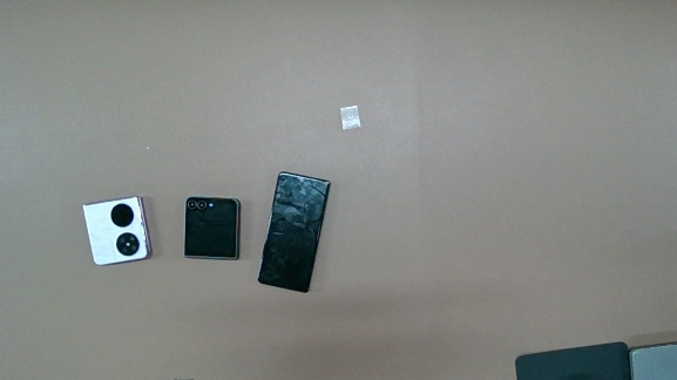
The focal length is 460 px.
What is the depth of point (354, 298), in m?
0.639
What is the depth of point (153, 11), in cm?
60.7
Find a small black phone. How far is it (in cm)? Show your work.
Pixel: (300, 198)
Edge pixels: (282, 288), (305, 176)
Span in the image = sqrt((305 - 282)^2 + (288 - 176)^2) = 114 px
Physical span: about 15.7 cm
Distance = focal length * physical span / span in the image = 460 * 15.7 / 114 = 63.4 cm
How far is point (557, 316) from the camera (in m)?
0.642
